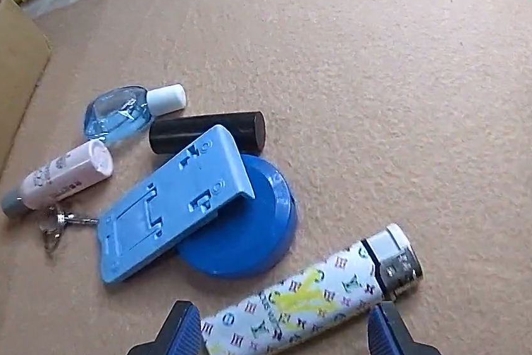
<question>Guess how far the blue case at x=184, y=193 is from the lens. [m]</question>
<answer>Roughly 0.149 meters.</answer>
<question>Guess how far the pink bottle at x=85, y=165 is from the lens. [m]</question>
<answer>Roughly 0.168 meters.</answer>
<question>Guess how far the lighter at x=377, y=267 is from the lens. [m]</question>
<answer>Roughly 0.132 meters.</answer>
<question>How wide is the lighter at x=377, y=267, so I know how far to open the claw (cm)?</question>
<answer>Roughly 2.2 centimeters.</answer>
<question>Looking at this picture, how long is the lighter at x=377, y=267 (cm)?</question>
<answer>Roughly 8.1 centimeters.</answer>
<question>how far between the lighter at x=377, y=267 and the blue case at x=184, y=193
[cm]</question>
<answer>Roughly 7.8 centimeters.</answer>
